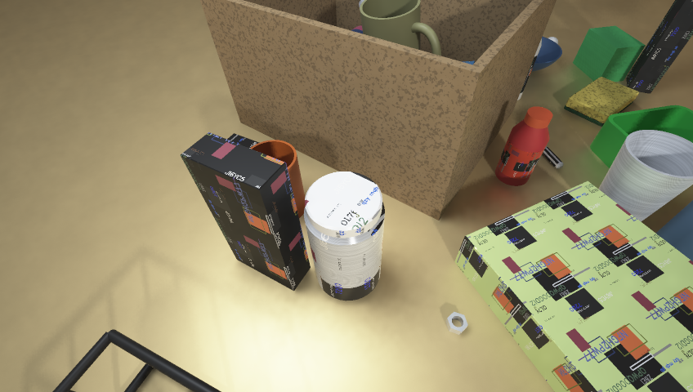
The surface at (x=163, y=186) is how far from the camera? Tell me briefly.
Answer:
Roughly 536mm.
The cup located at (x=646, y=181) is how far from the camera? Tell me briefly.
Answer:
Roughly 384mm.
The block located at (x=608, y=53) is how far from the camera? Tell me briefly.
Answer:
Roughly 640mm.
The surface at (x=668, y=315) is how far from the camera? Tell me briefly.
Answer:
Roughly 320mm.
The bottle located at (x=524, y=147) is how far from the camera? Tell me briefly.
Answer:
Roughly 457mm.
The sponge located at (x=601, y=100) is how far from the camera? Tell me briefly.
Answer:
Roughly 598mm.
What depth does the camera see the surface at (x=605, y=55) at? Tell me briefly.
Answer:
The camera is 646mm from the surface at (x=605, y=55).
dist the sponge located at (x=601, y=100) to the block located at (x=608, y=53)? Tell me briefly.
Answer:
Just about 118mm.
